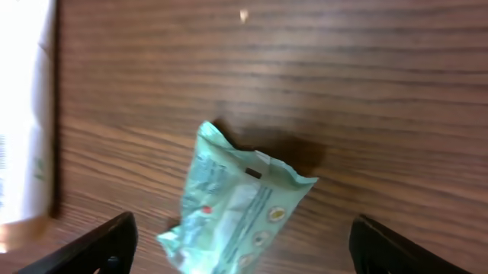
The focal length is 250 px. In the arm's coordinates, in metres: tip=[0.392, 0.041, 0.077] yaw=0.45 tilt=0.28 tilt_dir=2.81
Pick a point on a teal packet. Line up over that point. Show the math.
Teal packet: pixel (246, 189)
Where the gripper would land: (255, 186)
Offset right in the image ≈ -0.006 m
Offset up in the image ≈ -0.003 m
Image right, in the arm's axes = (cos(yaw), sin(yaw)) = (cos(0.45), sin(0.45)) = (0.900, 0.435)
Image up, in the arm's axes = (-sin(yaw), cos(yaw)) = (-0.435, 0.900)
Move = offset right · image right + offset up · image up = -0.006 · (0.900, 0.435) + (-0.003) · (-0.435, 0.900) = (-0.004, -0.005) m
New position = tip + move = (0.392, 0.041) + (-0.004, -0.005) = (0.388, 0.036) m
Distance to move = √((-0.004)² + (-0.005)²) = 0.006 m
Lined up before moving (within 0.02 m)? 0.006 < 0.02, so yes
